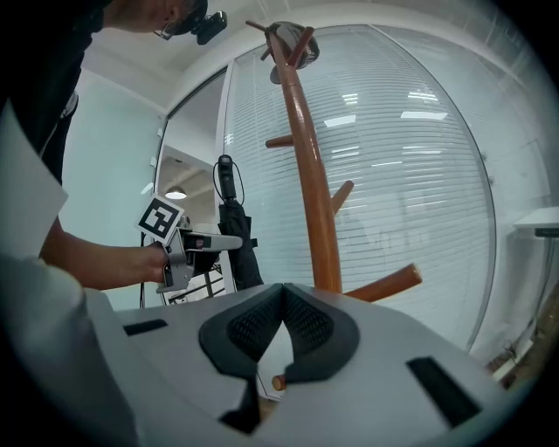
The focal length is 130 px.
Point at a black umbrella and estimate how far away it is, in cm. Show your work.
Position in the image: (233, 221)
Opposite edges: (218, 226), (250, 218)
Apparent size = sqrt((250 - 218)**2 + (226 - 218)**2) = 33 px
Real size ~ 6.8 cm
Depth = focal length * real size / apparent size = 130 * 6.8 / 33 = 26.8 cm
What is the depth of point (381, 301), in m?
0.309
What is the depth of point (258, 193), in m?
0.457
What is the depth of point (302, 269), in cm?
40.0
